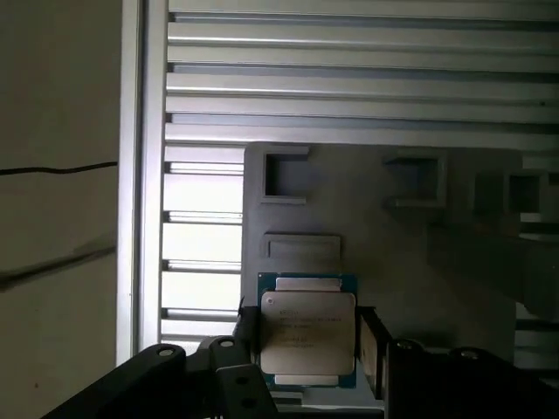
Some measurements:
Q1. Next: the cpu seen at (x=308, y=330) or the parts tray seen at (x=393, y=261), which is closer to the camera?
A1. cpu

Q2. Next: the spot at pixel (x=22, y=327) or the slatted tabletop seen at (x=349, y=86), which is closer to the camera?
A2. slatted tabletop seen at (x=349, y=86)

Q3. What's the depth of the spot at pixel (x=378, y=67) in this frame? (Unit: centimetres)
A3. 27

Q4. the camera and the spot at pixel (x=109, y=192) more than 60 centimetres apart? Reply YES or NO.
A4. YES

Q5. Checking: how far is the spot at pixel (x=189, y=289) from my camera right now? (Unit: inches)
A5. 11

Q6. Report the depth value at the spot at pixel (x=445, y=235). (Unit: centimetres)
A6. 24

